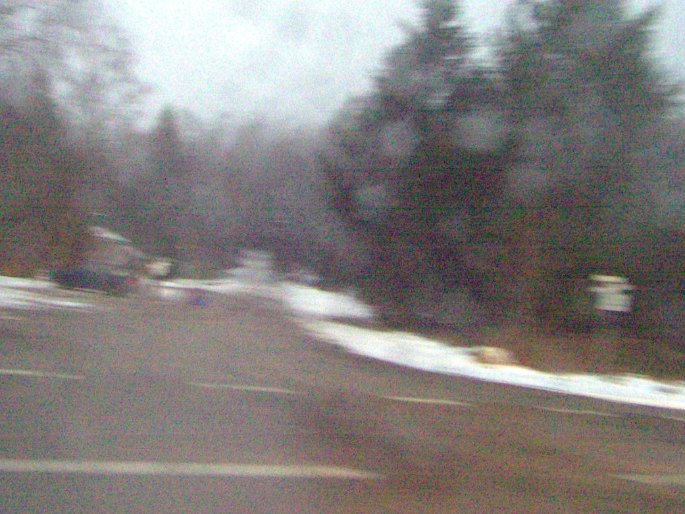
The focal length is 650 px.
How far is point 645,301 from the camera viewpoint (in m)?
33.7

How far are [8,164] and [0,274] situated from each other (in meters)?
5.92

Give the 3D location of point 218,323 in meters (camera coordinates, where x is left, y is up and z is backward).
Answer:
(4.14, -2.12, -21.17)

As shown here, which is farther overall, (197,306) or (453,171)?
(453,171)

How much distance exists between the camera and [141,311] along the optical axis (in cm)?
2144

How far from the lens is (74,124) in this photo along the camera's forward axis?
31049 millimetres

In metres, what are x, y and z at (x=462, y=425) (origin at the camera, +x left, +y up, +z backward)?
(-1.51, -2.05, -8.26)

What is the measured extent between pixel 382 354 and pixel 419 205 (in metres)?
13.0

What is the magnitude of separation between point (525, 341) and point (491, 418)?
436 inches

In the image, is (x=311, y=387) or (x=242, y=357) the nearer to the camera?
(x=311, y=387)

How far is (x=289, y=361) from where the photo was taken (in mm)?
12823

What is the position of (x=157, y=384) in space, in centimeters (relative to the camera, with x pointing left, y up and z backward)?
(239, -159, -818)

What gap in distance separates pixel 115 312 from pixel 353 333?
33.8 ft

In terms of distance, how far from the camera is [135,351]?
436 inches

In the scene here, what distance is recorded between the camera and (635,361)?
2014 centimetres

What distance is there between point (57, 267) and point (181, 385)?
26.9 metres

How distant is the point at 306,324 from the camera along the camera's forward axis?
27.4m

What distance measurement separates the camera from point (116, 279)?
94.9 ft

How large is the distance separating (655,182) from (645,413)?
2368cm

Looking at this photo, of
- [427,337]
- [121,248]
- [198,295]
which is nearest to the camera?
[427,337]

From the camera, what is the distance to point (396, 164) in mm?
37465

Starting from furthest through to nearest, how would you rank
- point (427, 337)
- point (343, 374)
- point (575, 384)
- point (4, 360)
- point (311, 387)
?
point (427, 337)
point (575, 384)
point (343, 374)
point (311, 387)
point (4, 360)

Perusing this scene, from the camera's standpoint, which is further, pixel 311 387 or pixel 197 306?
pixel 197 306
